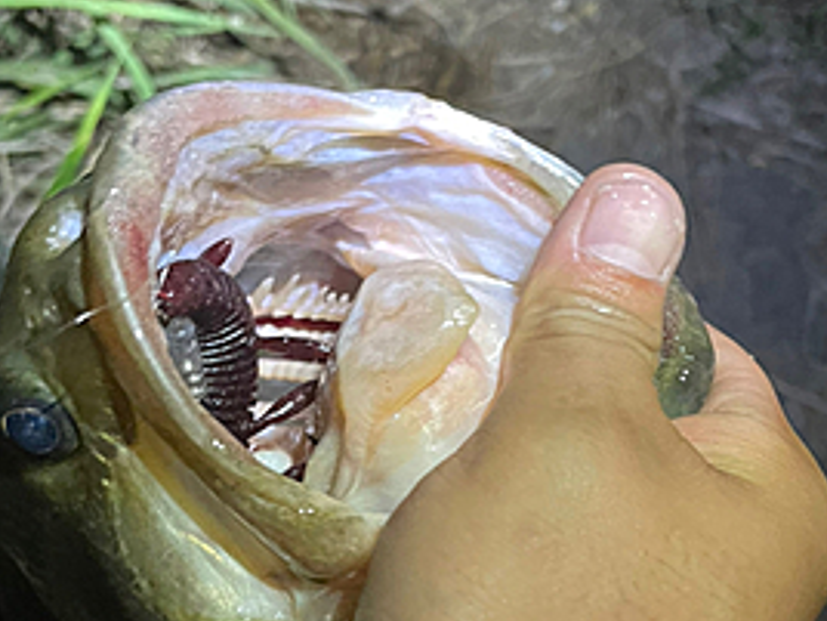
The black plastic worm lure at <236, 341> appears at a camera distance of 244 millimeters.
